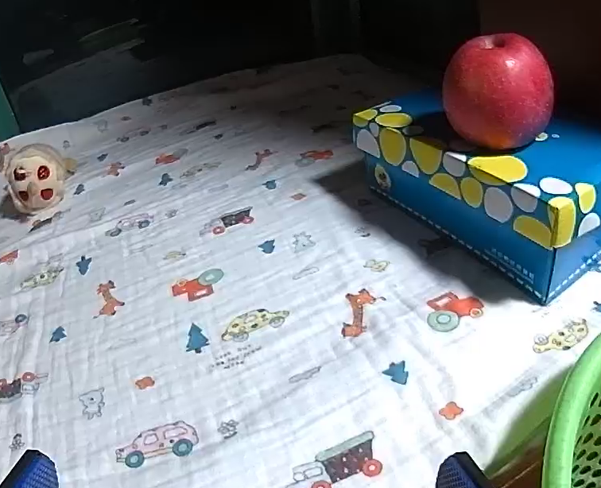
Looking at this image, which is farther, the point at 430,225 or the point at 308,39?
the point at 308,39

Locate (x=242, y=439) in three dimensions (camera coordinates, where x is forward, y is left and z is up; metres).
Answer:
(0.273, 0.033, -0.115)

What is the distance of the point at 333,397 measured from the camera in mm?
291

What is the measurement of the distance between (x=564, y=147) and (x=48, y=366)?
0.442 metres

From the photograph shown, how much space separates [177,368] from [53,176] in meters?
0.368

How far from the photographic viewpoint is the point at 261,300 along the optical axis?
0.379m

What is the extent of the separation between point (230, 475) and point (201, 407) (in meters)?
0.060

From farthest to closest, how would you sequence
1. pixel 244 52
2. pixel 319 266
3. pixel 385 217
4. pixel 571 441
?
pixel 244 52 → pixel 385 217 → pixel 319 266 → pixel 571 441

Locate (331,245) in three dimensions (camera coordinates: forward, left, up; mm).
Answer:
(423, -27, -1)

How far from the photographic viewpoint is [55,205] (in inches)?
23.02

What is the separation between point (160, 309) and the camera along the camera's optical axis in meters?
0.389

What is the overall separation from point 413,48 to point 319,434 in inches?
27.62

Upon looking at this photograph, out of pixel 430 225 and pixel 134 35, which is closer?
pixel 430 225

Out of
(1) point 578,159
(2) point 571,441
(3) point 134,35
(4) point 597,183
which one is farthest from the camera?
(3) point 134,35

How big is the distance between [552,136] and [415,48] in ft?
1.595

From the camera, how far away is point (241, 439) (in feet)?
0.896

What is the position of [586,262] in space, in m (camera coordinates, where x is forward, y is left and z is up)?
(0.335, -0.222, -0.006)

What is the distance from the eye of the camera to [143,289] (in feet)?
1.354

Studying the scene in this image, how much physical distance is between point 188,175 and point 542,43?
0.421 meters

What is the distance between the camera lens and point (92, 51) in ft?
2.352

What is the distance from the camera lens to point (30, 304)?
42.1 centimetres

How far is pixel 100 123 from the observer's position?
2.471ft

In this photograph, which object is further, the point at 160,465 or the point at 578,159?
the point at 578,159
